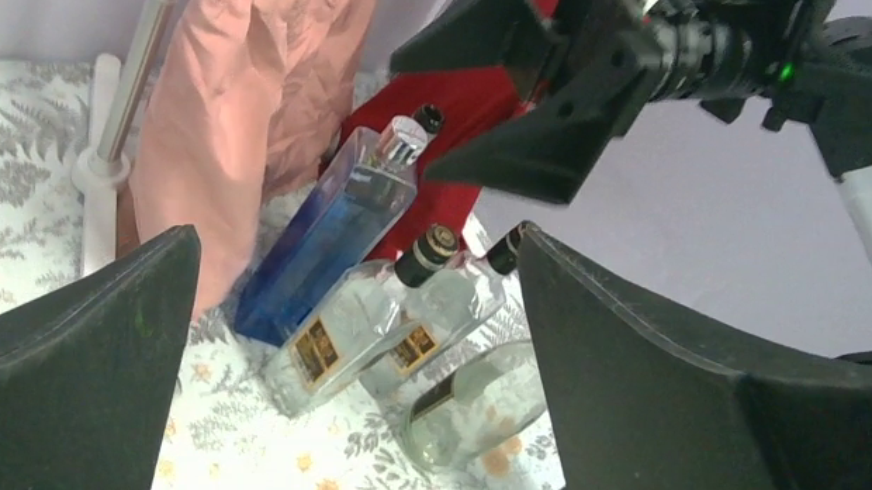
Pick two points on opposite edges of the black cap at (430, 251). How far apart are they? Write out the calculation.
Real size: about 5.8 cm
Endpoints: (401, 281), (451, 231)
Size in pixels = sqrt((451 - 401)^2 + (281 - 231)^2) = 71 px
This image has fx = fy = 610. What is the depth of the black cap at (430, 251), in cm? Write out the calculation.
Distance from the camera = focal length * real size / size in pixels = 610 * 5.8 / 71 = 49.8 cm
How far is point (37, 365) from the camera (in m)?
0.076
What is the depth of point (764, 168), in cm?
74.7
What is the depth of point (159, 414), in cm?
12.0
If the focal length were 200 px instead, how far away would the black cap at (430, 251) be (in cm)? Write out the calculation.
Distance from the camera = focal length * real size / size in pixels = 200 * 5.8 / 71 = 16.3 cm
